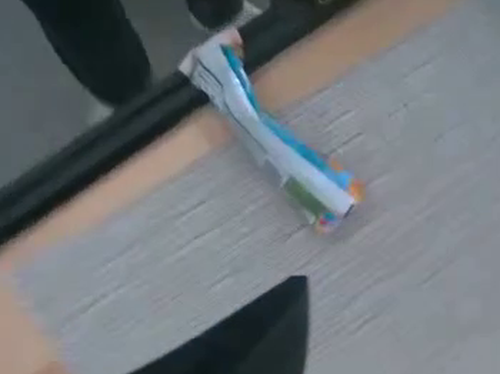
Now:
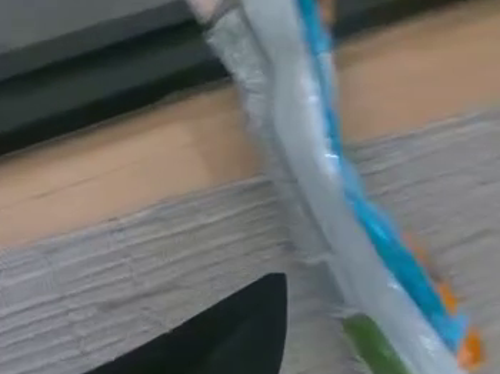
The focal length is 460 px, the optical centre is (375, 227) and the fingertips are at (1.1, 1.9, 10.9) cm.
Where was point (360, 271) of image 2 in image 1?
[282, 156]
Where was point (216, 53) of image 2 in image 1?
[198, 87]
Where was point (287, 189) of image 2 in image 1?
[242, 133]
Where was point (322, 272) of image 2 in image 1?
[267, 166]
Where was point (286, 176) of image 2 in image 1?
[240, 127]
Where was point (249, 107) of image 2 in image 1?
[217, 104]
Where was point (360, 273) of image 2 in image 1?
[282, 157]
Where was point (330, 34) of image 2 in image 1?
[242, 61]
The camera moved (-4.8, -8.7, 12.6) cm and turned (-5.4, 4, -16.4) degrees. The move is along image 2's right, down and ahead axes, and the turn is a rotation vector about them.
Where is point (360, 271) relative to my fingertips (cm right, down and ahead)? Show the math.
Match in image 1: (282, 156)
Lens distortion: small
Without the rotation = (282, 156) rotated by (5.4, -4, 16.4) degrees = (277, 81)
Disparity in y = 81 - 271 = -190 px
Pixels from centre = 81 - 227 = -146 px
Depth = (focal length × move down - pixels from centre × move ahead) / disparity = (460 × (-8.7) - (-146) × 12.6) / (-190) = (-4002 - (-1839.6)) / (-190) = -2162.4 / (-190) = 11.4 cm
Right of the camera = (x - centre x) × depth / focal length = (360 - 375) × 11.4 / 460 = -0.4 cm
Down from the camera = (y - centre y) × depth / focal length = (271 - 227) × 11.4 / 460 = 1.1 cm
Offset = (right, down, depth) - fingertips = (-0.4, 1.1, 11.4) - (1.1, 1.9, 10.9) = (-1.5, -0.8, 0.5) cm
If I closed now, would that point be between the fingertips? maybe
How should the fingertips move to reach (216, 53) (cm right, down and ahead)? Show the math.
Match in image 1: (198, 87)
Lens distortion: small
Without the rotation = (198, 87) rotated by (5.4, -4, 16.4) degrees = (210, -19)
Disparity in y = -19 - 53 = -72 px
Pixels from centre = -19 - 227 = -246 px
Depth = (focal length × move down - pixels from centre × move ahead) / disparity = (460 × (-8.7) - (-246) × 12.6) / (-72) = (-4002 - (-3099.6)) / (-72) = -902.4 / (-72) = 12.5 cm
Right of the camera = (x - centre x) × depth / focal length = (216 - 375) × 12.5 / 460 = -4.3 cm
Down from the camera = (y - centre y) × depth / focal length = (53 - 227) × 12.5 / 460 = -4.7 cm
Offset = (right, down, depth) - fingertips = (-4.3, -4.7, 12.5) - (1.1, 1.9, 10.9) = (-5.4, -6.6, 1.6) cm
If I closed now, would that point be between the fingertips? no
